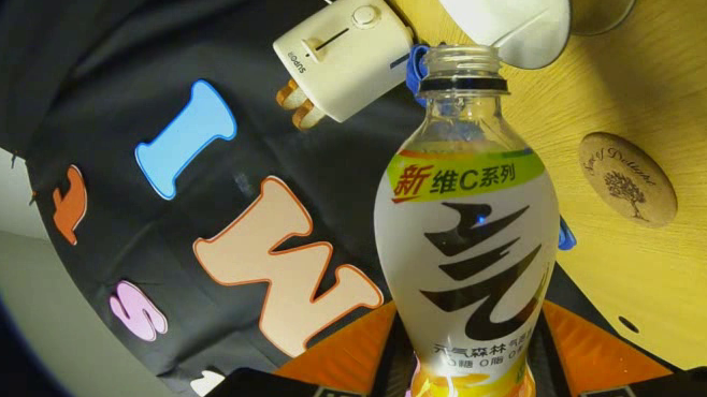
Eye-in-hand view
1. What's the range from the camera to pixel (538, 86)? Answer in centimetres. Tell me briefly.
The distance between the lens and pixel (538, 86) is 21.6 cm.
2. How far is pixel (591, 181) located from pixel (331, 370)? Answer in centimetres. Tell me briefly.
The distance from pixel (591, 181) to pixel (331, 370) is 27.5 cm.
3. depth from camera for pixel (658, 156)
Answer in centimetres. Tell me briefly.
The distance between the lens and pixel (658, 156) is 13.8 cm.
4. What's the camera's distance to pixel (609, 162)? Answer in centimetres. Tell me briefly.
Looking through the camera, pixel (609, 162) is about 19.1 cm away.
